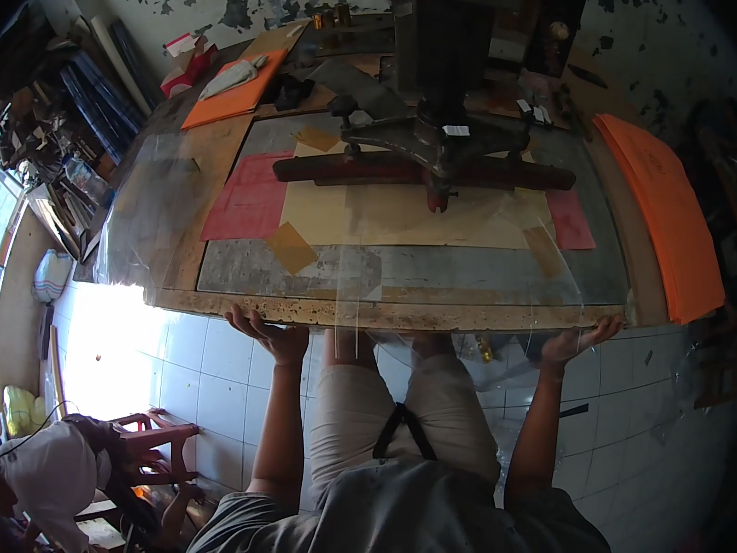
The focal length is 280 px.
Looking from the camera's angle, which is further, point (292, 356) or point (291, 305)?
point (292, 356)

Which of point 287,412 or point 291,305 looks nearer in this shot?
point 291,305

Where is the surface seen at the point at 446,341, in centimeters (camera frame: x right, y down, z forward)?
(21.6, 18.0, 75.4)

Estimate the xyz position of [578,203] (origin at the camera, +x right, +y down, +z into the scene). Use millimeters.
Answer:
(390, -134, 408)

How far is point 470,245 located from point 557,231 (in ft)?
0.539

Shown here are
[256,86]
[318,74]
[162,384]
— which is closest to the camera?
[318,74]

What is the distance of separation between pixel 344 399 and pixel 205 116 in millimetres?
755

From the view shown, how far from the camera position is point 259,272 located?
15.88 inches

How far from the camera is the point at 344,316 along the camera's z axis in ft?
1.235

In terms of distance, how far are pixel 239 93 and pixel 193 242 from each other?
0.429 meters

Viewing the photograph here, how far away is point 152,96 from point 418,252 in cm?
219.2

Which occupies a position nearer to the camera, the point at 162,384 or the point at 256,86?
the point at 256,86

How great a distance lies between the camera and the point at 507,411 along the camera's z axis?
1.065 meters

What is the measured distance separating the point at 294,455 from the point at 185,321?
1291mm

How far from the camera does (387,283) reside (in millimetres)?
385

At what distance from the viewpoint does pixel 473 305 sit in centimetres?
36.8

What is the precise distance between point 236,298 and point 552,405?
23.09 inches

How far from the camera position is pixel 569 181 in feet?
1.207

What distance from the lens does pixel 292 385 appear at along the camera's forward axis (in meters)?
0.470

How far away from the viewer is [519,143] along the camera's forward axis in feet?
1.036

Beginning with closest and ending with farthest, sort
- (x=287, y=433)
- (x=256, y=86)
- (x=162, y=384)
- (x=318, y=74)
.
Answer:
(x=318, y=74) → (x=287, y=433) → (x=256, y=86) → (x=162, y=384)

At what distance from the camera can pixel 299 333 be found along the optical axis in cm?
47.1

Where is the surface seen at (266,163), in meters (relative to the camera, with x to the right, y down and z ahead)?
(-0.191, -0.212, 0.481)
